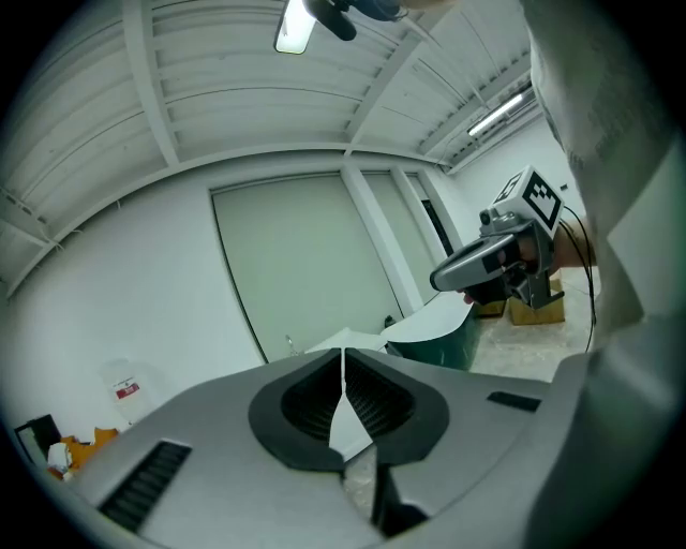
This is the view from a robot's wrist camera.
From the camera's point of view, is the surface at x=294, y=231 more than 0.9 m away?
Yes
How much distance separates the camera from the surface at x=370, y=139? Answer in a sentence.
The camera is separated from the surface at x=370, y=139 by 1.84 m.
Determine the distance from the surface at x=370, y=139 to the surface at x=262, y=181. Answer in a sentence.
From the surface at x=370, y=139 to the surface at x=262, y=181 it is 1.55 m.
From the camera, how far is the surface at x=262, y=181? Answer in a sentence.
The z-distance from the camera to the surface at x=262, y=181 is 1.47 m.
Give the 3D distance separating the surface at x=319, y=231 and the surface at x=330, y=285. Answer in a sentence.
A straight line from the surface at x=319, y=231 to the surface at x=330, y=285 would be 0.58 m long.
